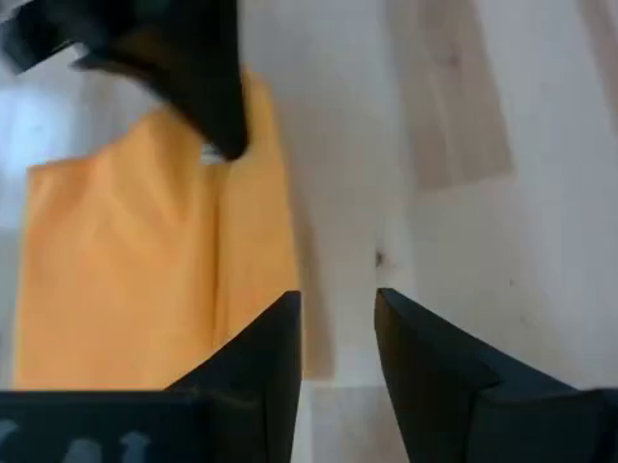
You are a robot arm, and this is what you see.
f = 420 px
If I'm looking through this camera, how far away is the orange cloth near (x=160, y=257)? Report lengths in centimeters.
20
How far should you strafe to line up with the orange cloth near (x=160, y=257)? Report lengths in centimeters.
left: 8
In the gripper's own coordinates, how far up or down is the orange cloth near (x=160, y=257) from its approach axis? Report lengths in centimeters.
down: 2
